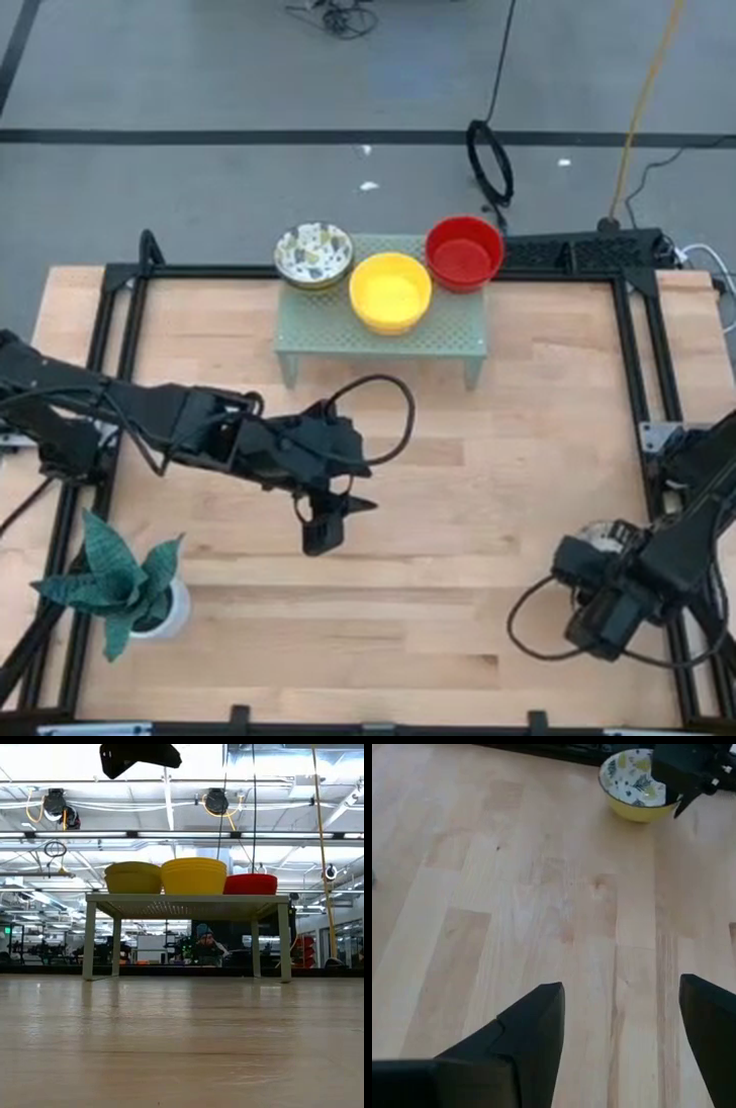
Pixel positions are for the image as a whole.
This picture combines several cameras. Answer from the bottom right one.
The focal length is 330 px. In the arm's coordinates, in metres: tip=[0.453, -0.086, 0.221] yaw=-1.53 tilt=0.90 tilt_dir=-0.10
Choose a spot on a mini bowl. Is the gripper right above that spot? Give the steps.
Mini bowl: pixel (636, 786)
Spot straight below the gripper: (558, 1074)
Offset right in the picture ≈ 0.086 m
Offset up in the picture ≈ 0.367 m
Picture right, in the arm's axes = (cos(yaw), sin(yaw)) = (cos(-1.53), sin(-1.53)) = (0.041, -0.999)
Picture up, in the arm's axes = (-sin(yaw), cos(yaw)) = (0.999, 0.041)
Move = offset right × picture right + offset up × picture up = 0.086 × (0.041, -0.999) + 0.367 × (0.999, 0.041) = (0.370, -0.071) m
Goal = tip + move = (0.453, -0.086) + (0.370, -0.071) = (0.823, -0.157) m
Length of the move = √(0.370² + (-0.071)²) = 0.377 m
Lined up (within 0.02 m)? 0.377 ≥ 0.02, so no
